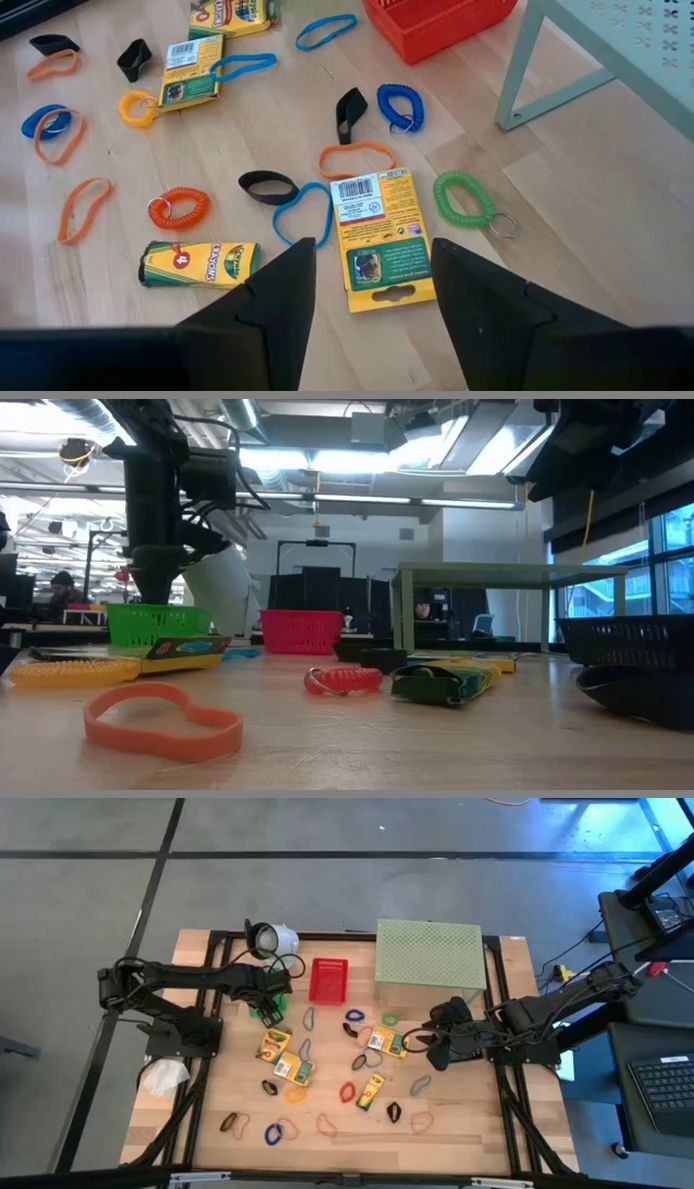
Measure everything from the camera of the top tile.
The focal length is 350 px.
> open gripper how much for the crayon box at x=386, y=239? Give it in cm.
Roughly 7.0 cm.
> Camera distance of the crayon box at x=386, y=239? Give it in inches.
Looks like 11.1 in.
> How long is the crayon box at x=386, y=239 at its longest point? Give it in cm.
11.1 cm, roughly.
